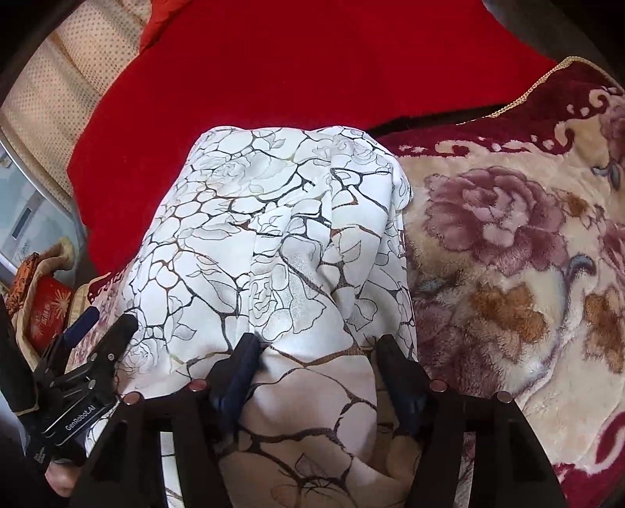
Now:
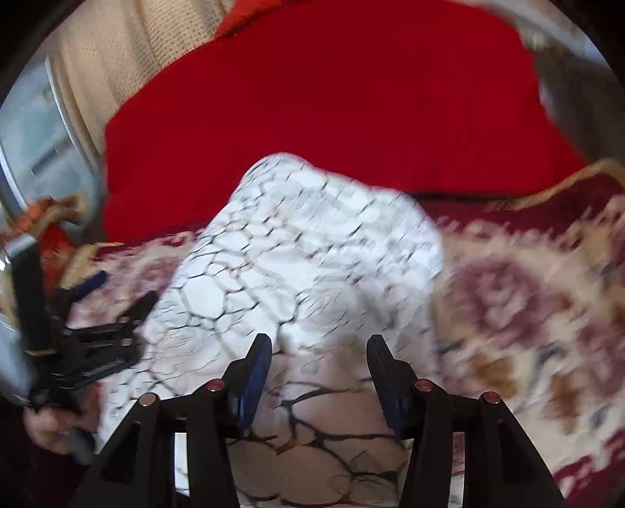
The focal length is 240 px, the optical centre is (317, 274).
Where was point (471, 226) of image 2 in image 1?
[440, 145]
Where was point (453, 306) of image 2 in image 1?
[436, 234]
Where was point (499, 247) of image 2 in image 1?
[478, 160]
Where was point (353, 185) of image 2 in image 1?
[283, 131]
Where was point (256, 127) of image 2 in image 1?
[196, 116]
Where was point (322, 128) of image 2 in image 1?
[258, 94]
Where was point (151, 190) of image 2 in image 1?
[120, 211]
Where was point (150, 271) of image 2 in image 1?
hidden
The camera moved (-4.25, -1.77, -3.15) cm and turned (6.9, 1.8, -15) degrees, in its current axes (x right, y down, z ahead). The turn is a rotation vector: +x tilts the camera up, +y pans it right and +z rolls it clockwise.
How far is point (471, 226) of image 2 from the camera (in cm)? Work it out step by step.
Match in image 1: (440, 145)
Lens distortion: too large to triangulate
Estimated depth ~ 29.7 cm
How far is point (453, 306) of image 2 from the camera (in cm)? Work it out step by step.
Match in image 1: (436, 234)
Lens distortion: too large to triangulate
Estimated depth ~ 22.1 cm
